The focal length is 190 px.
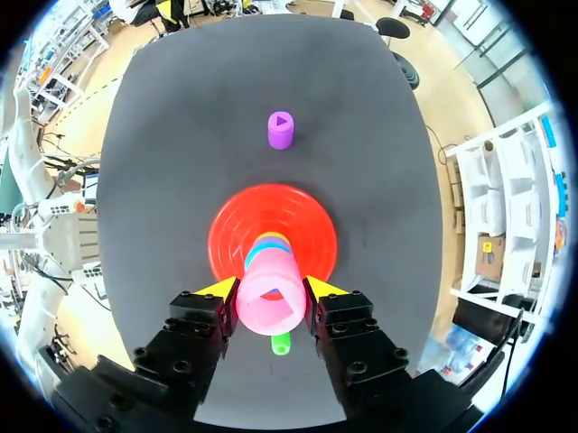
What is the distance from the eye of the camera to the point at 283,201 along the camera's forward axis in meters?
0.238

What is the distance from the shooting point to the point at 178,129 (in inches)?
10.57

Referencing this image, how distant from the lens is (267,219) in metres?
0.235

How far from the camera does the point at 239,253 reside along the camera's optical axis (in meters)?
0.232

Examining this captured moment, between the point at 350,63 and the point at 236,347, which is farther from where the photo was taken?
the point at 350,63

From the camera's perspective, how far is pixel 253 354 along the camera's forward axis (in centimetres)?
24.3

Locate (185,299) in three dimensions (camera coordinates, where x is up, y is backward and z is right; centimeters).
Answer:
(-4.3, -7.6, -4.4)

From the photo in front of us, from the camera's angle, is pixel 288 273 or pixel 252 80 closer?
pixel 288 273

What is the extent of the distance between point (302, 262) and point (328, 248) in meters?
0.038

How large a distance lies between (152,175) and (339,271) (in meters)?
0.329

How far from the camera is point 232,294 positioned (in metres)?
0.094

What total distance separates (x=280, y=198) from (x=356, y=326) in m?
0.187

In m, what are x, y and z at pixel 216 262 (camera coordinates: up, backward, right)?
(-0.066, -0.232, -0.080)

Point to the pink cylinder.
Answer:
[268,308]

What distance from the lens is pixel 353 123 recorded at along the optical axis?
0.264 meters

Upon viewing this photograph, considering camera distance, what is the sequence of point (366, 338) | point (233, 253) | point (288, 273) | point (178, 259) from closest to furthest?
point (366, 338)
point (288, 273)
point (233, 253)
point (178, 259)

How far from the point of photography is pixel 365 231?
255 millimetres

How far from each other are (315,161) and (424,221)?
0.691 feet
